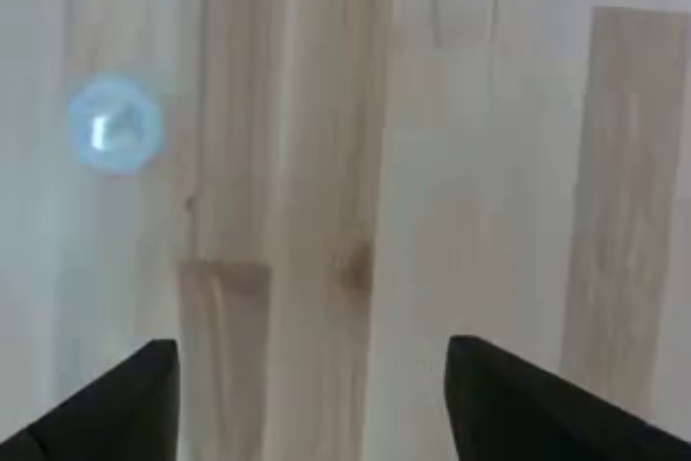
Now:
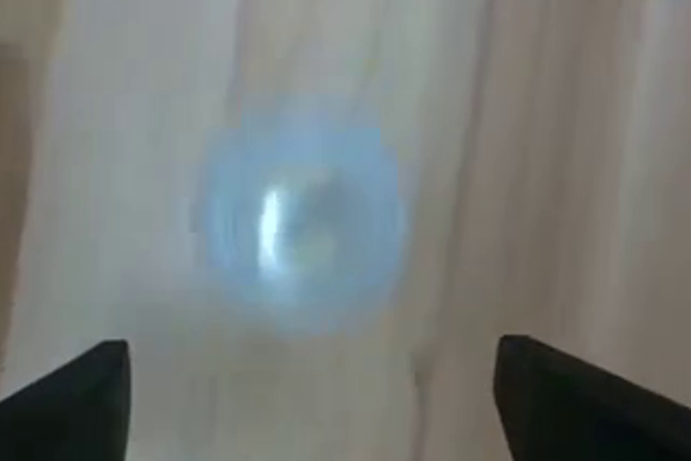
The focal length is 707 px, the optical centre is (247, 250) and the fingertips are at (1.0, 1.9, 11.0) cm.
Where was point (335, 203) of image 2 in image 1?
[127, 119]
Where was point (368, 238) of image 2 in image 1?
[145, 137]
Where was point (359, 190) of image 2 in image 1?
[141, 115]
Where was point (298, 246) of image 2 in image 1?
[113, 139]
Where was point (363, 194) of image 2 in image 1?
[143, 117]
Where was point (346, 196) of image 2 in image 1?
[135, 118]
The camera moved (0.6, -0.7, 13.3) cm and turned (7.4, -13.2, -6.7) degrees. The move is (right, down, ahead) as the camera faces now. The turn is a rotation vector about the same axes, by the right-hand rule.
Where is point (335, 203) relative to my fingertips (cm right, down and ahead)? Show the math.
Match in image 1: (127, 119)
Lens distortion: small
With the camera's turn undone = (127, 119) rotated by (-7.4, 13.2, 6.7) degrees = (302, 209)
Disparity in x = 302 − 335 = -33 px
Pixels from centre = 302 − 247 = 55 px
Depth = (focal length × move right − pixels from centre × move ahead) / disparity = (707 × 0.6 − 55 × 13.3) / (-33) = (424.2 − 731.5) / (-33) = -307.3 / (-33) = 9.3 cm
Right of the camera = (x − centre x) × depth / focal length = (335 − 247) × 9.3 / 707 = 1.2 cm
Down from the camera = (y − centre y) × depth / focal length = (203 − 250) × 9.3 / 707 = -0.6 cm
From the fingertips = (right, down, depth) − fingertips = (1.2, -0.6, 9.3) − (1.0, 1.9, 11.0) = (0.2, -2.5, -1.7) cm
If I closed now, would that point be between the fingertips? no
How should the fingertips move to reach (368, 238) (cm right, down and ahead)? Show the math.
Match in image 1: (145, 137)
Lens distortion: small
With the camera's turn undone = (145, 137) rotated by (-7.4, 13.2, 6.7) degrees = (317, 228)
Disparity in x = 317 − 368 = -51 px
Pixels from centre = 317 − 247 = 70 px
Depth = (focal length × move right − pixels from centre × move ahead) / disparity = (707 × 0.6 − 70 × 13.3) / (-51) = (424.2 − 931) / (-51) = -506.8 / (-51) = 9.9 cm
Right of the camera = (x − centre x) × depth / focal length = (368 − 247) × 9.9 / 707 = 1.7 cm
Down from the camera = (y − centre y) × depth / focal length = (238 − 250) × 9.9 / 707 = -0.2 cm
From the fingertips = (right, down, depth) − fingertips = (1.7, -0.2, 9.9) − (1.0, 1.9, 11.0) = (0.7, -2.1, -1.1) cm
If I closed now, would that point be between the fingertips? no
